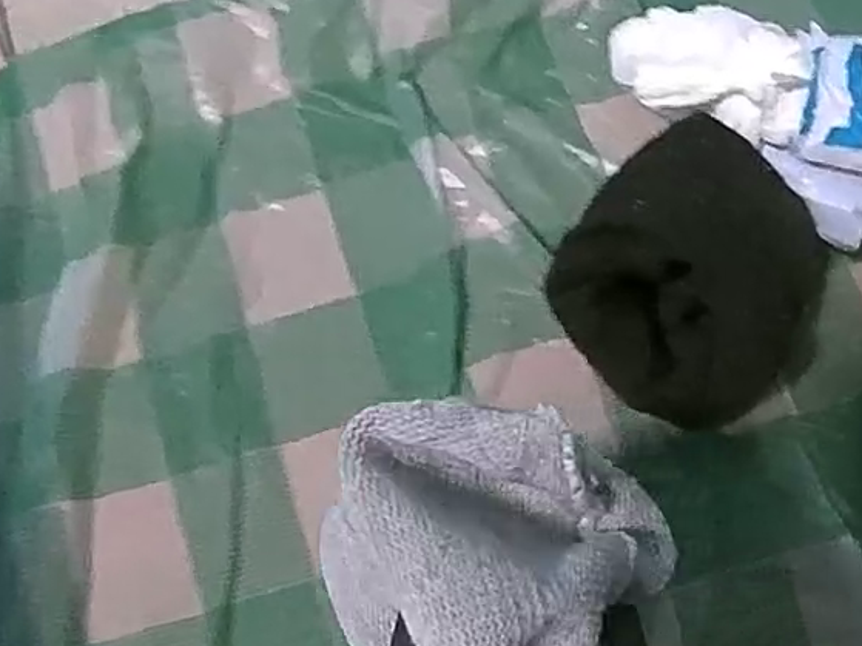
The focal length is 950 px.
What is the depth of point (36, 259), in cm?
23.8
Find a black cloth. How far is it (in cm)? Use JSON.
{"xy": [688, 275], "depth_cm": 19.2}
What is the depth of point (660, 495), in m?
0.22
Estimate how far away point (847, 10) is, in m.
0.26
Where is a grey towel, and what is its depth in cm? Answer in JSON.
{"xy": [475, 526], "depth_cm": 10.7}
